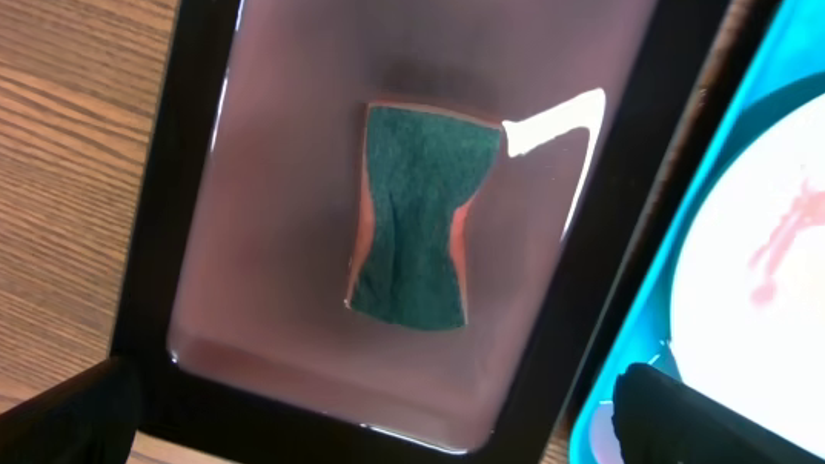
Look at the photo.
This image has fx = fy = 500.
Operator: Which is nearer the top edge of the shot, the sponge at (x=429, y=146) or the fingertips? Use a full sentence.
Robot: The sponge at (x=429, y=146) is nearer the top of the shot than the fingertips.
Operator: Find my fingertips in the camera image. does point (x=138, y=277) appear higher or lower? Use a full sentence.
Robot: Point (x=138, y=277) is higher in the camera image.
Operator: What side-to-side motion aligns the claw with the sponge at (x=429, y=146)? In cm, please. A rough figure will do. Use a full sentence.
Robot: Lining my fingers up with the sponge at (x=429, y=146) takes a sideways move of 2 cm to the right.
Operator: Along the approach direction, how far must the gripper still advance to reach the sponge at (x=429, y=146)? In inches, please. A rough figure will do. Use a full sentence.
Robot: The along-axis distance from the fingertips to the sponge at (x=429, y=146) works out to 5 in.
